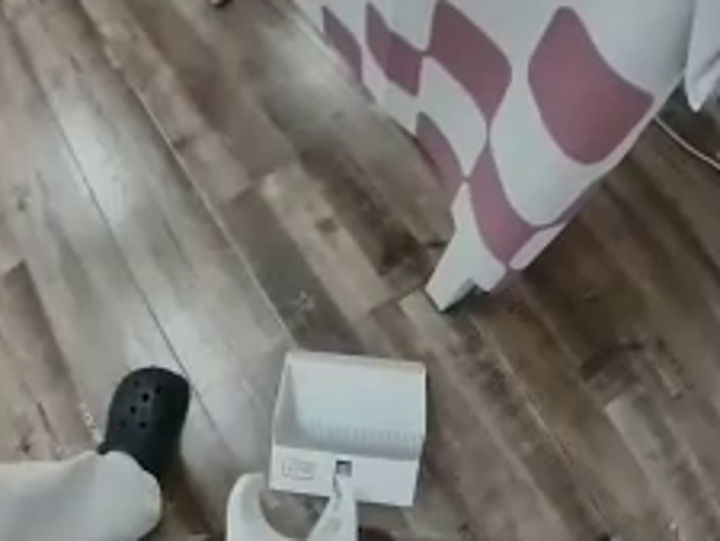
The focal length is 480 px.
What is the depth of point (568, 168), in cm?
26.0
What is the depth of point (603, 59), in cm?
19.8
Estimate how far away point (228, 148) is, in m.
0.96
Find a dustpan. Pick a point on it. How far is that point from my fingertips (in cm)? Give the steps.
Where the fingertips would meet: at (268, 528), depth ≈ 10.7 cm
Dustpan: at (350, 427), depth ≈ 76.8 cm
Forward = object depth - fingertip depth = 76.8 - 10.7 = 66.1 cm
Right of the fingertips ≈ 9.2 cm
Down from the fingertips ≈ 15.3 cm
Distance = √(forward² + right² + down²) = √(66.1² + 9.2² + 15.3²) = 68.5 cm
